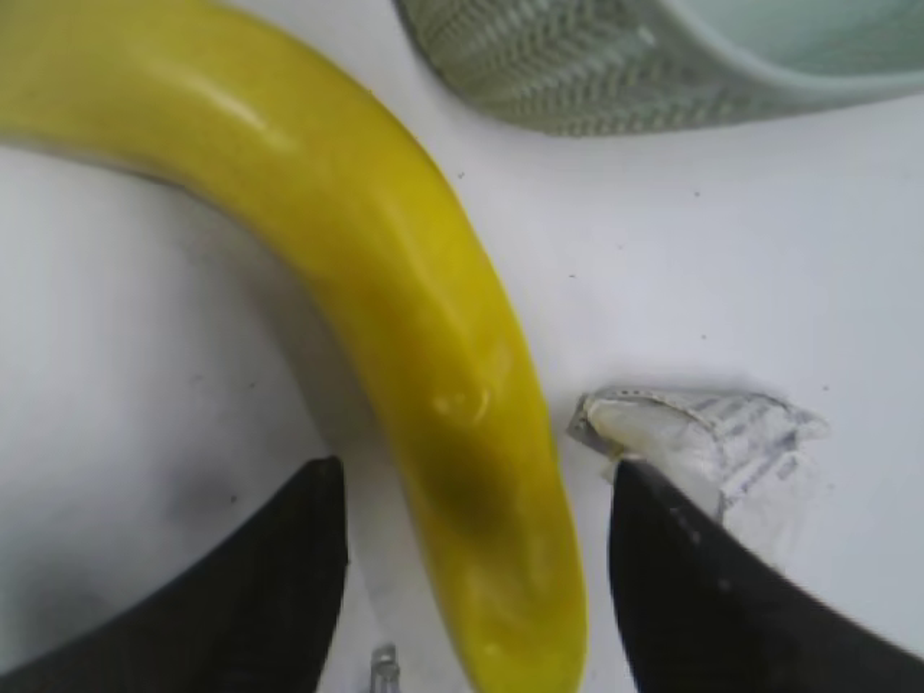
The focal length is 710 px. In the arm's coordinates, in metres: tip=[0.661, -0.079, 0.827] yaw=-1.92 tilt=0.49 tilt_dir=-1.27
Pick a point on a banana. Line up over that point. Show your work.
Banana: pixel (433, 376)
Going straight down, the gripper lands at: (439, 497)
Error right in the picture ~ -0.003 m
Error up in the picture ~ 0.025 m
Picture right, in the arm's axes = (cos(yaw), sin(yaw)) = (cos(-1.92), sin(-1.92)) = (-0.342, -0.940)
Picture up, in the arm's axes = (-sin(yaw), cos(yaw)) = (0.940, -0.342)
Move = error right * picture right + error up * picture up = -0.003 * (-0.342, -0.940) + 0.025 * (0.940, -0.342) = (0.025, -0.006) m
Target = tip + move = (0.661, -0.079) + (0.025, -0.006) = (0.686, -0.085) m
Length of the move = sqrt(0.025**2 + (-0.006)**2) = 0.026 m
Lined up already (within 0.02 m)? 0.026 >= 0.02, so no
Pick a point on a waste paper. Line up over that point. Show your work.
Waste paper: pixel (709, 435)
Going straight down, the gripper lands at: (439, 497)
Error right in the picture ~ 0.057 m
Error up in the picture ~ 0.009 m
Picture right, in the arm's axes = (cos(yaw), sin(yaw)) = (cos(-1.92), sin(-1.92)) = (-0.342, -0.940)
Picture up, in the arm's axes = (-sin(yaw), cos(yaw)) = (0.940, -0.342)
Move = error right * picture right + error up * picture up = 0.057 * (-0.342, -0.940) + 0.009 * (0.940, -0.342) = (-0.011, -0.057) m
Target = tip + move = (0.661, -0.079) + (-0.011, -0.057) = (0.650, -0.136) m
Length of the move = sqrt((-0.011)**2 + (-0.057)**2) = 0.058 m
Lined up already (within 0.02 m)? 0.058 >= 0.02, so no
